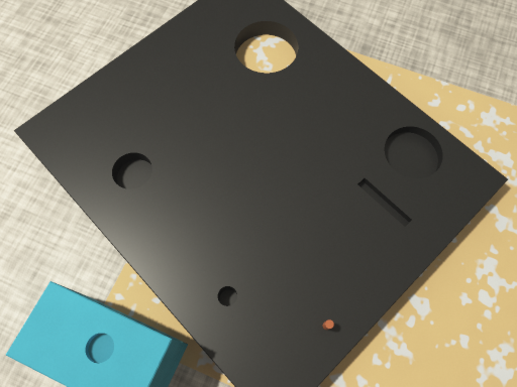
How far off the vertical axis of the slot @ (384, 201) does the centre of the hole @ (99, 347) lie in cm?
around 15.7 centimetres
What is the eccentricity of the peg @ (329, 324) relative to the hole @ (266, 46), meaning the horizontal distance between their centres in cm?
around 17.4 centimetres
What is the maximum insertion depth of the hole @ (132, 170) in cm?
around 1.0 centimetres
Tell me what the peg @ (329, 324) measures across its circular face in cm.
around 0.4 centimetres
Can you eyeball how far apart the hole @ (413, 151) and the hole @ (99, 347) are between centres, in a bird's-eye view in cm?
around 19.0 centimetres
